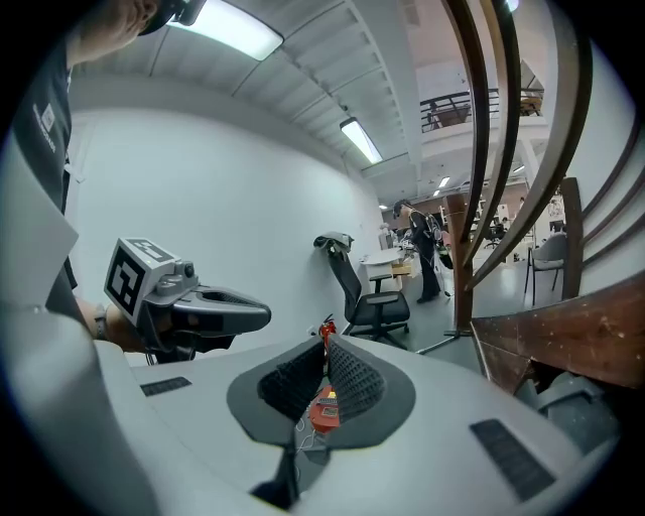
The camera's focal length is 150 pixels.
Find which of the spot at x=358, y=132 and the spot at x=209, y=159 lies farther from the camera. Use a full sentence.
When the spot at x=358, y=132 and the spot at x=209, y=159 are compared by camera distance, the farther is the spot at x=358, y=132.
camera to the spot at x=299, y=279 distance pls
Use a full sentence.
The camera is separated from the spot at x=299, y=279 by 1.26 m.
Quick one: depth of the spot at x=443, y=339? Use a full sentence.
The distance between the camera and the spot at x=443, y=339 comes out to 1.18 m.
